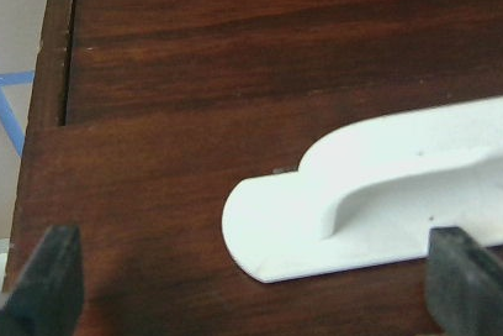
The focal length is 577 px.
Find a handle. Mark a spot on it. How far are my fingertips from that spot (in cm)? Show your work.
Where the fingertips would meet: pixel (253, 225), depth ~ 15.9 cm
Handle: pixel (426, 185), depth ~ 15.5 cm
Ahead = object depth - fingertip depth = 15.5 - 15.9 = -0.4 cm
Right of the fingertips ~ 4.6 cm
Down from the fingertips ~ -1.1 cm
Straight-line distance = sqrt(ahead**2 + right**2 + down**2) = sqrt((-0.4)**2 + 4.6**2 + (-1.1)**2) = 4.7 cm
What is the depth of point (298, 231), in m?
0.162
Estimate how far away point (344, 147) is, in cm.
15.6
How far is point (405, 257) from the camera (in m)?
0.159
